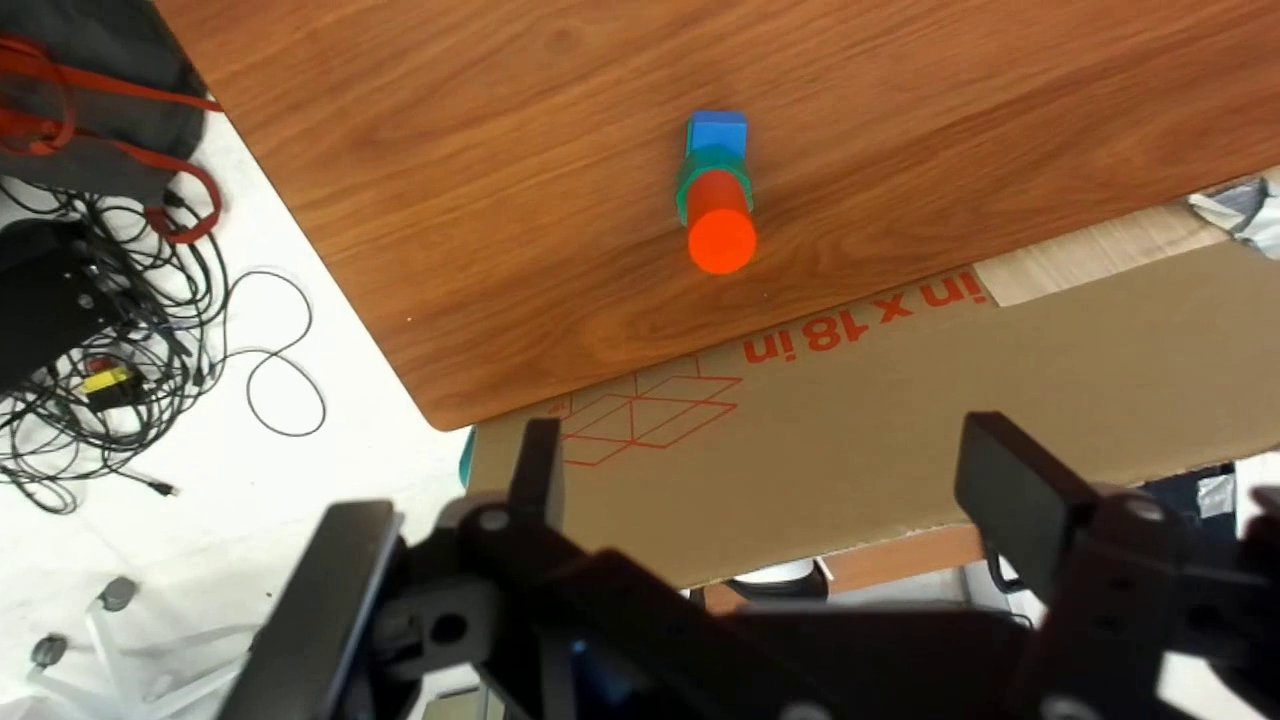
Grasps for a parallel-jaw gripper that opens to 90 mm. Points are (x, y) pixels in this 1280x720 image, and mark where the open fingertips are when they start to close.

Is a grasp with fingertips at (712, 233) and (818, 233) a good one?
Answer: No

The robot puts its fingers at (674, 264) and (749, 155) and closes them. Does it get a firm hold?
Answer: Yes

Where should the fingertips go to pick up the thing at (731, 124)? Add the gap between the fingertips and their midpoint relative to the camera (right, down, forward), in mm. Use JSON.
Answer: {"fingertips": [[666, 204], [773, 204]], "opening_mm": 51, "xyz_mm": [39, -74, 350]}

